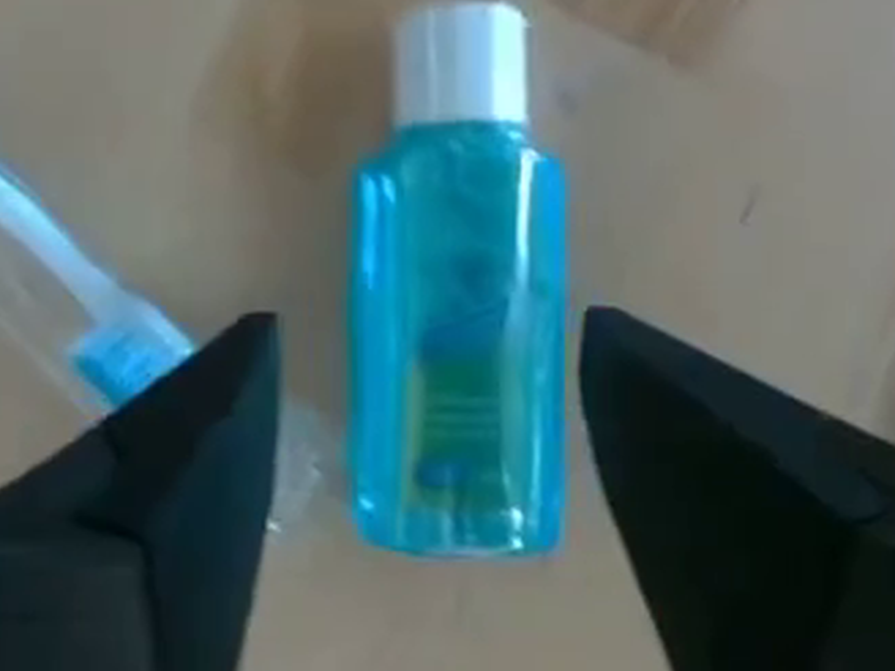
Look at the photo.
the depth at the small blue bottle at (448, 336), in cm? No need to be exact.
Answer: Approximately 13 cm.
For a two-finger grasp, how wide is the small blue bottle at (448, 336), in cm? No need to be exact.
Answer: Approximately 3 cm.
Tell me how long the small blue bottle at (448, 336) is, end to end. In cm, please. No need to be exact.
Answer: It's about 8 cm long.
